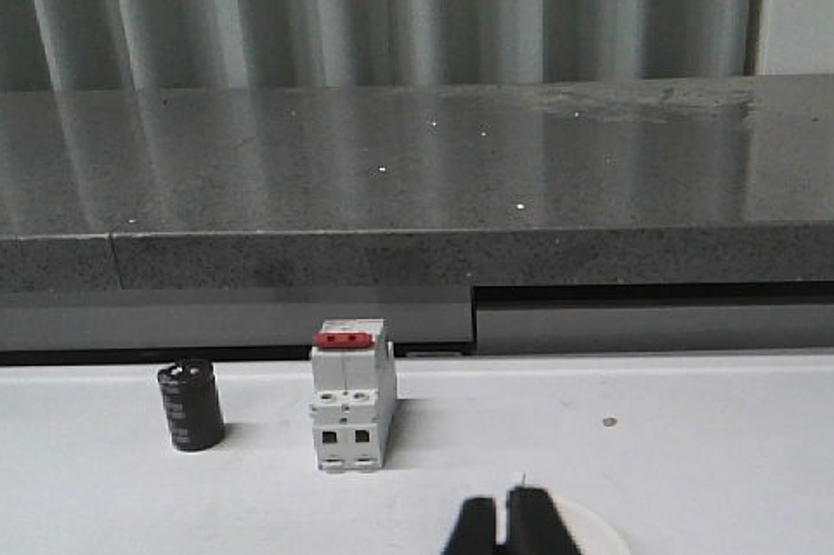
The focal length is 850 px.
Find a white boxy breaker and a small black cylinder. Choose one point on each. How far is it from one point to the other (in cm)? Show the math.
White boxy breaker: pixel (354, 401), depth ~ 45.7 cm
Small black cylinder: pixel (188, 387), depth ~ 48.2 cm
Gap across the image ~ 9.8 cm
Depth gap = 48.2 - 45.7 = 2.5 cm
Total distance = sqrt(gap across the image**2 + depth gap**2) = sqrt(9.8**2 + 2.5**2) = 10.1 cm
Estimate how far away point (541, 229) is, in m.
0.544
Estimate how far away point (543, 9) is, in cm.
99.1
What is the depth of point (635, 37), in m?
1.002
